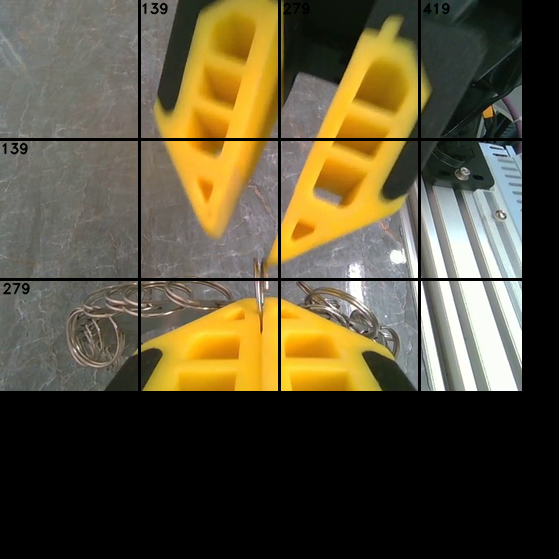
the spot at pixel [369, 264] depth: 26.3 centimetres.
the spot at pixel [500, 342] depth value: 23.9 centimetres.
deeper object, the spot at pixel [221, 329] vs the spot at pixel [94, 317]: The spot at pixel [94, 317].
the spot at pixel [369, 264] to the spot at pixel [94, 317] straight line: 20.5 centimetres.
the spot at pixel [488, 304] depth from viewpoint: 25.5 centimetres.
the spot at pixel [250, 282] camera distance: 24.5 centimetres.
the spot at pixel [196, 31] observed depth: 7.8 centimetres.
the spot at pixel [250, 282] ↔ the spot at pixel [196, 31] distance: 19.8 centimetres.
